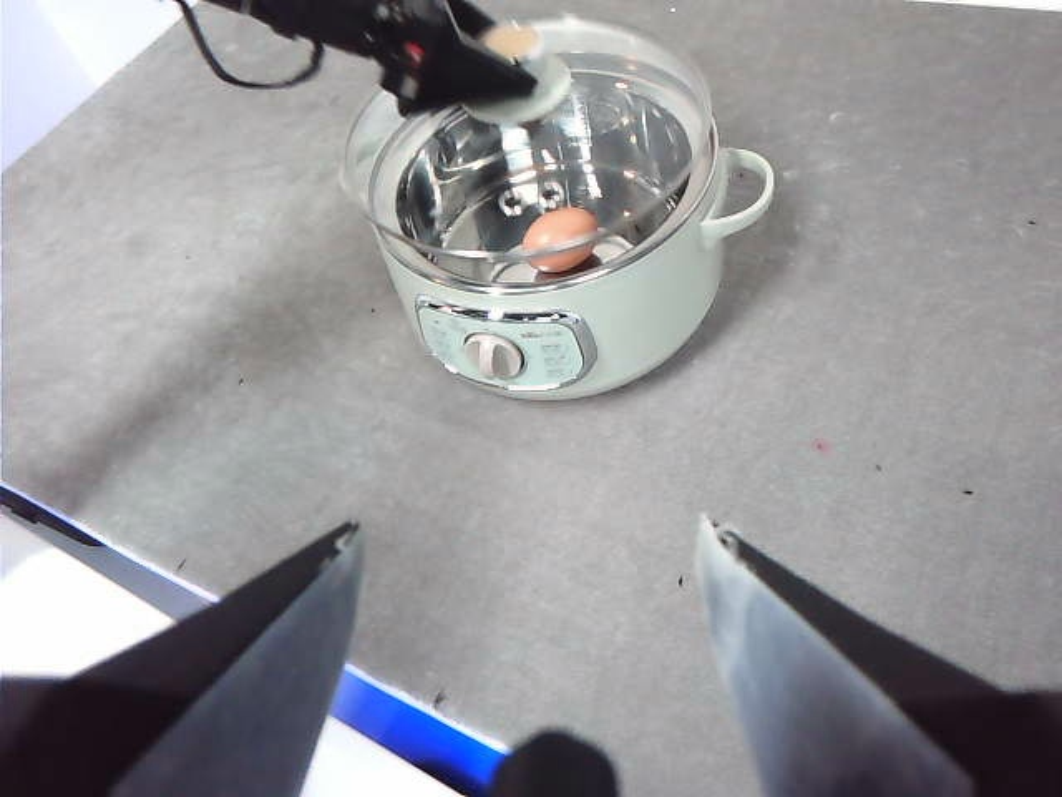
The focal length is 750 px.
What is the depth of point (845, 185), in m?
0.616
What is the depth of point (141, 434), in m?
0.599
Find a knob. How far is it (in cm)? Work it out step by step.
Pixel: (495, 356)
Edges: (465, 349), (523, 363)
Apparent size = sqrt((523 - 465)^2 + (363 - 349)^2) = 60 px
Physical size: about 3.9 cm
Depth = focal length * physical size / apparent size = 750 * 3.9 / 60 = 48.8 cm
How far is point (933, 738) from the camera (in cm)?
7.2
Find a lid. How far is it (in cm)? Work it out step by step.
Pixel: (609, 140)
Edges: (384, 237), (702, 82)
Apparent size = sqrt((702 - 384)^2 + (237 - 82)^2) = 354 px
Physical size: about 23.6 cm
Depth = focal length * physical size / apparent size = 750 * 23.6 / 354 = 50.0 cm
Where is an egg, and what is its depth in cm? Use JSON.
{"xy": [561, 224], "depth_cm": 53.9}
